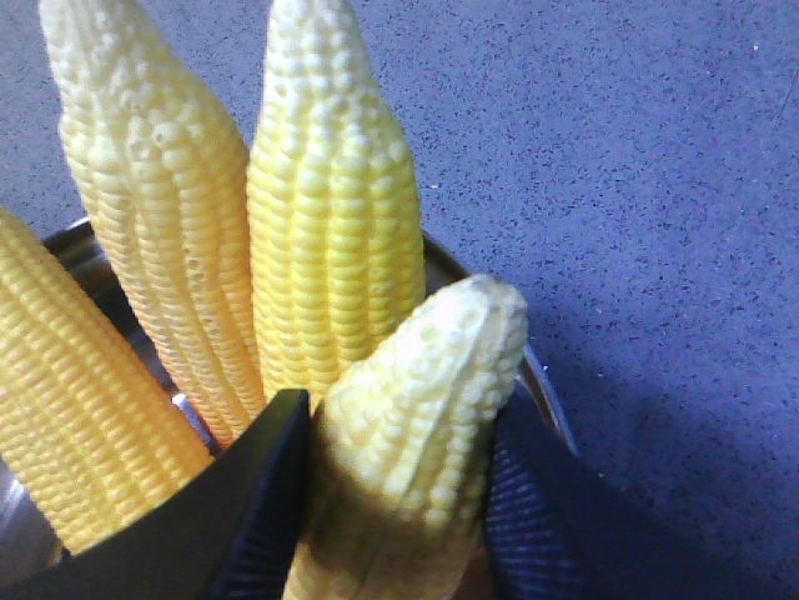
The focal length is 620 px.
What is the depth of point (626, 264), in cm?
32.0
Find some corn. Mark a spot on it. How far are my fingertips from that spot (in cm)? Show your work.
Where the fingertips would meet: pixel (401, 434), depth ≈ 12.0 cm
Corn: pixel (401, 450), depth ≈ 9.8 cm
Ahead = object depth - fingertip depth = 9.8 - 12.0 = -2.2 cm
Right of the fingertips ≈ 0.0 cm
Down from the fingertips ≈ -0.3 cm
Total distance = √(ahead² + right² + down²) = √((-2.2)² + 0.0² + (-0.3)²) = 2.2 cm
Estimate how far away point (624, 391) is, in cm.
28.8
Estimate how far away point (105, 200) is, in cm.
14.9
